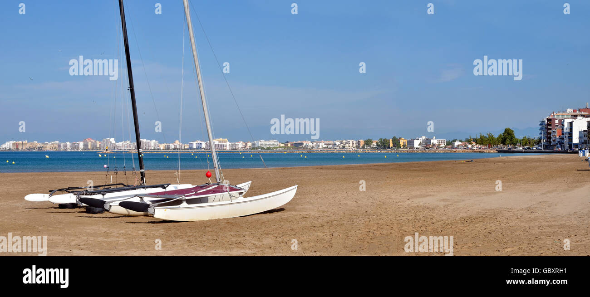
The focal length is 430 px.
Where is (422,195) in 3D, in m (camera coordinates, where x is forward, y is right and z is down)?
(19.34, 5.77, 2.14)

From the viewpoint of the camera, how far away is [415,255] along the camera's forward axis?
8.66m

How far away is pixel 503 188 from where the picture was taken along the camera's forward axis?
814 inches

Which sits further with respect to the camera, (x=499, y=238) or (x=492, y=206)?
(x=492, y=206)

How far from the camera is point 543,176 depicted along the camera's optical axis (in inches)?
1051

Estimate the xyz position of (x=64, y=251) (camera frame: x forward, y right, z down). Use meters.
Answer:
(9.36, -5.05, 2.27)

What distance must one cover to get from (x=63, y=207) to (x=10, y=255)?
8.49m

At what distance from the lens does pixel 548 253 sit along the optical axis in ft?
28.2

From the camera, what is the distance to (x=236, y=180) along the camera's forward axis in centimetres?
3195

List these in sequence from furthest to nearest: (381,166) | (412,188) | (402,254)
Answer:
(381,166) → (412,188) → (402,254)

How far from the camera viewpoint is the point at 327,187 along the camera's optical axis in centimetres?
2442

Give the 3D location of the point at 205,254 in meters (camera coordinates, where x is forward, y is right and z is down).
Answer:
(9.21, -1.94, 2.29)

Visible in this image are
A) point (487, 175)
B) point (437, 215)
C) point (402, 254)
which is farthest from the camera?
point (487, 175)

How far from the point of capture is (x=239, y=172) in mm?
42281

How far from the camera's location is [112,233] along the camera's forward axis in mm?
11719

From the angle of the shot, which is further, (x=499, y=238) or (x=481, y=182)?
(x=481, y=182)

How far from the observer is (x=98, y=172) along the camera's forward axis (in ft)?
139

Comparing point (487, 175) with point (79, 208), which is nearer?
point (79, 208)

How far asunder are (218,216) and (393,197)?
8825 millimetres

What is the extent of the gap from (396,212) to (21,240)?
36.5ft

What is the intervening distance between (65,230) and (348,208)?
953 centimetres

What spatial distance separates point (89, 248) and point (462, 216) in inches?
420

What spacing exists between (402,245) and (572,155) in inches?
3218
